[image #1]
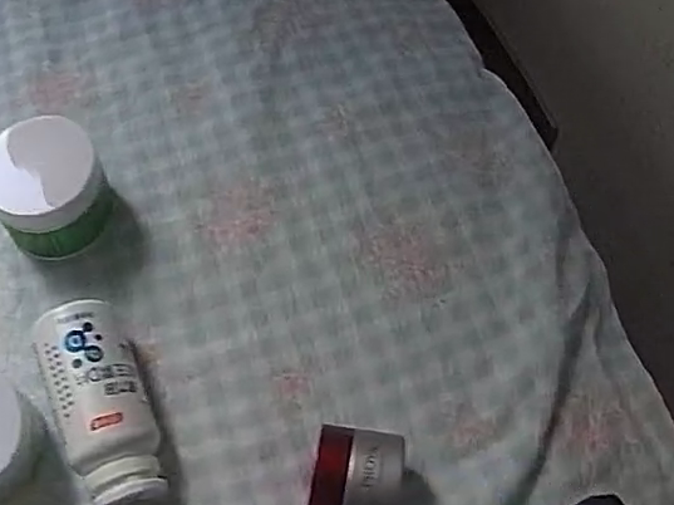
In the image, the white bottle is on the left.
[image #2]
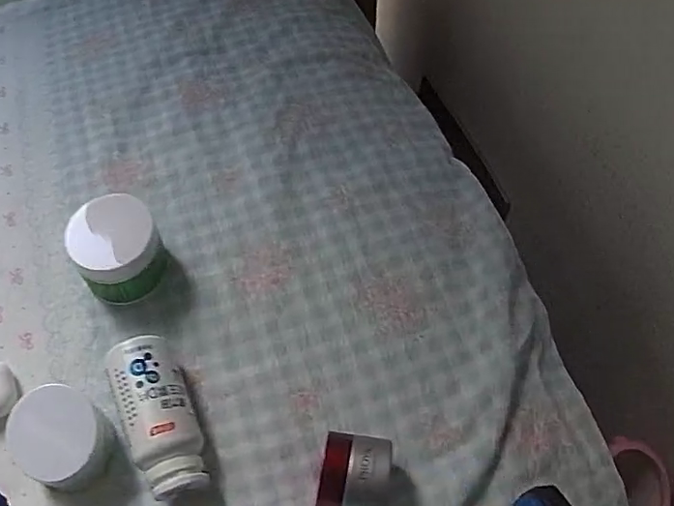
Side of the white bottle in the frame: left.
